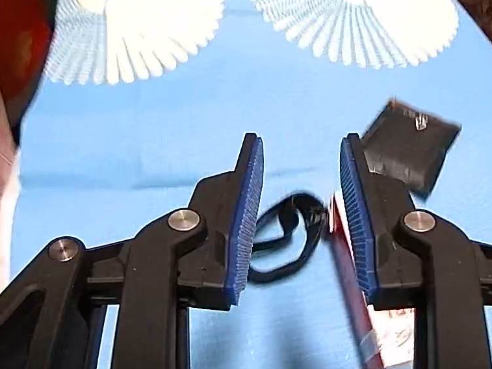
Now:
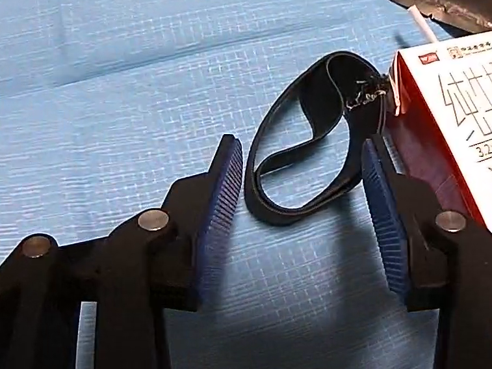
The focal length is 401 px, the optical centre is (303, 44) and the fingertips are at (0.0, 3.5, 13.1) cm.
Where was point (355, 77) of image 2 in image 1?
[310, 207]
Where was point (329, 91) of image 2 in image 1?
[293, 213]
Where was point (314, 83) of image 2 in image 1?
[286, 207]
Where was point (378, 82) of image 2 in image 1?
[322, 211]
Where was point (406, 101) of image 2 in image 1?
[336, 223]
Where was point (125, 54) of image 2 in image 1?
[175, 176]
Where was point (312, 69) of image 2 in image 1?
[284, 199]
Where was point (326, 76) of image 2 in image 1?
[292, 204]
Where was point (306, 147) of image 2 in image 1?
[280, 241]
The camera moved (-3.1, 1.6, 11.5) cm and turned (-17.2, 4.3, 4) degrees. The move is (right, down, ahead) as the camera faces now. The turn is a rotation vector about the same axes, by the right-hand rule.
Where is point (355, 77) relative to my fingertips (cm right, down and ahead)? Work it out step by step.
In image 1: (310, 207)
Lens distortion: small
Without the rotation = (310, 207) rotated by (17.2, -4.3, -4) degrees = (287, 79)
Shift in x = 287 - 355 = -68 px
Pixels from centre = 287 - 303 = -16 px
Depth = (focal length * move right - pixels from centre * move ahead) / shift = (401 * (-3.1) - (-16) * 11.5) / (-68) = (-1243.1 - (-184)) / (-68) = -1059.1 / (-68) = 15.6 cm
Right of the camera = (x - centre x) * depth / focal length = (355 - 303) * 15.6 / 401 = 2.0 cm
Down from the camera = (y - centre y) * depth / focal length = (77 - 44) * 15.6 / 401 = 1.3 cm
Offset = (right, down, depth) - fingertips = (2.0, 1.3, 15.6) - (0.0, 3.5, 13.1) = (2.0, -2.2, 2.5) cm
Between the fingers? no
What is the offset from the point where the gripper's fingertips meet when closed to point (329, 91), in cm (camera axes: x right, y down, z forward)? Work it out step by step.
In image 1: (293, 213)
Lens distortion: large, but it mostly cancels out here
Without the rotation = (293, 213) rotated by (17.2, -4.3, -4) degrees = (271, 85)
Shift in x = 271 - 329 = -58 px
Pixels from centre = 271 - 303 = -32 px
Depth = (focal length * move right - pixels from centre * move ahead) / shift = (401 * (-3.1) - (-32) * 11.5) / (-58) = (-1243.1 - (-368)) / (-58) = -875.1 / (-58) = 15.1 cm
Right of the camera = (x - centre x) * depth / focal length = (329 - 303) * 15.1 / 401 = 1.0 cm
Down from the camera = (y - centre y) * depth / focal length = (91 - 44) * 15.1 / 401 = 1.8 cm
Offset = (right, down, depth) - fingertips = (1.0, 1.8, 15.1) - (0.0, 3.5, 13.1) = (1.0, -1.7, 2.0) cm
Between the fingers? no
